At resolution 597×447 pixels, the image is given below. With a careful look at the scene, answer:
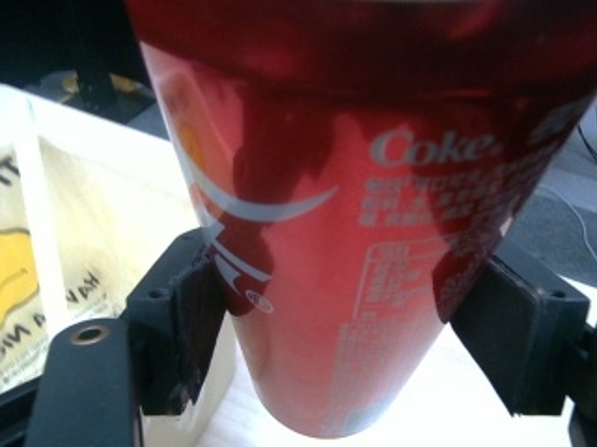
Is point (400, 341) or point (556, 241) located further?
point (556, 241)

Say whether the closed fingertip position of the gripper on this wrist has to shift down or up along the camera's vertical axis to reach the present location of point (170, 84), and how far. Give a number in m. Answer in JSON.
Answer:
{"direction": "up", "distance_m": 0.023}

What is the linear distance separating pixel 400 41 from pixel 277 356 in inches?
2.55

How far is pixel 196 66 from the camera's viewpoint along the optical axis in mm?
43

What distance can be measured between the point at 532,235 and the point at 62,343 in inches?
59.38

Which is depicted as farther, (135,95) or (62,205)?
(135,95)

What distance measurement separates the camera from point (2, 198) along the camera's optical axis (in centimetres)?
23.2

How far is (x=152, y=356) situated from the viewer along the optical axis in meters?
0.072

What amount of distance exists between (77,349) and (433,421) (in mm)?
281

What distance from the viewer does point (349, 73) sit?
0.126ft

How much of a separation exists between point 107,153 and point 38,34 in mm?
1385

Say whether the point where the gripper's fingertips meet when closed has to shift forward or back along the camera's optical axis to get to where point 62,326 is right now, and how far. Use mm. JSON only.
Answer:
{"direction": "forward", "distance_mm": 102}

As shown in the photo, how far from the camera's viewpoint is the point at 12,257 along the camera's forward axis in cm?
25.0

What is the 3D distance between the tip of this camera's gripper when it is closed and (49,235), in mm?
186

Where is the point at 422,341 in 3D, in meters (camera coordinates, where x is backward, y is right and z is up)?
(-0.081, 0.025, -0.024)

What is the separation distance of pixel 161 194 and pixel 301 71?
7.70 inches

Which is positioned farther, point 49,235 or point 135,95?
point 135,95

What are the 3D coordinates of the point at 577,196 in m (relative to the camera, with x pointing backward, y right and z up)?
(-1.487, 1.028, 0.100)

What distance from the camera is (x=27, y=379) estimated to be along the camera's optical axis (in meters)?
0.277

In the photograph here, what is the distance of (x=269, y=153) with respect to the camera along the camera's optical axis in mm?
46

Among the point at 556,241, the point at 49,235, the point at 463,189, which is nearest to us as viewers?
the point at 463,189

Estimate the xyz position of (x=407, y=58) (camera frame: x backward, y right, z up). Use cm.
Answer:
(-3.7, 1.0, 1.5)

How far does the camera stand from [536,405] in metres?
0.075

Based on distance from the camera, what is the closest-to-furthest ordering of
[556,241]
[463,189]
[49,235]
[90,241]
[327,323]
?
[463,189] → [327,323] → [49,235] → [90,241] → [556,241]

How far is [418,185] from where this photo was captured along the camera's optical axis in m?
0.047

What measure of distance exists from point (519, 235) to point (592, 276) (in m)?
0.233

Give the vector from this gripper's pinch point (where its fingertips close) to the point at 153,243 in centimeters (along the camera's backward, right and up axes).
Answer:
(-14.1, -9.9, -0.6)
